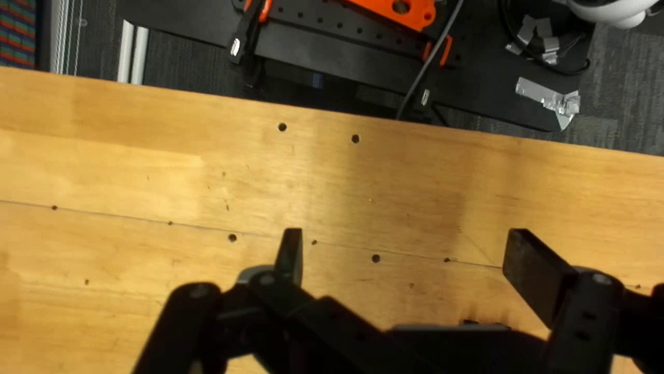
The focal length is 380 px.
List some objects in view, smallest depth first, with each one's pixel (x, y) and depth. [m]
1. black clamp: [422, 104]; 0.445 m
2. black clamp: [243, 41]; 0.450 m
3. silver tape piece: [526, 33]; 0.469 m
4. silver tape piece: [544, 29]; 0.470 m
5. silver tape piece: [552, 44]; 0.470 m
6. silver tape piece: [551, 58]; 0.474 m
7. black perforated plate: [341, 19]; 0.476 m
8. silver tape piece: [565, 107]; 0.482 m
9. white metal pole: [140, 49]; 1.263 m
10. white metal pole: [124, 63]; 1.267 m

